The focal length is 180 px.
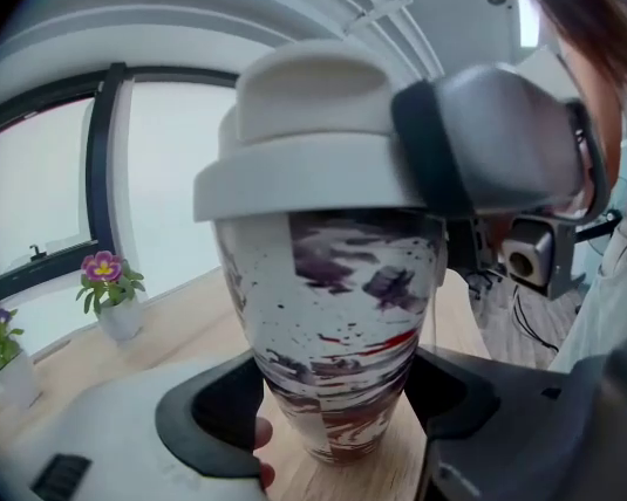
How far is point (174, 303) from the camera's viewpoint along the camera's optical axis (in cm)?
35.4

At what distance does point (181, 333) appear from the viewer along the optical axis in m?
0.25

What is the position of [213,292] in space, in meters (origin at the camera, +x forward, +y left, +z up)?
(0.408, 0.249, -0.100)

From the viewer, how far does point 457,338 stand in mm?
172

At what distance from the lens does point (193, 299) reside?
1.235 feet

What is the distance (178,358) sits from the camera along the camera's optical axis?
0.621 ft

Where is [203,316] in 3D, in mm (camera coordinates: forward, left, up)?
(298, 211, -121)

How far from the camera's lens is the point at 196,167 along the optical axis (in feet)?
2.62

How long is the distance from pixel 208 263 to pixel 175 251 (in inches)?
7.17

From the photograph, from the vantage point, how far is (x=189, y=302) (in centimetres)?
35.8

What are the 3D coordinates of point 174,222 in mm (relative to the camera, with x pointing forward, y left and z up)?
(768, 689, 144)

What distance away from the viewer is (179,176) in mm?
759

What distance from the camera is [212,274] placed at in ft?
1.77
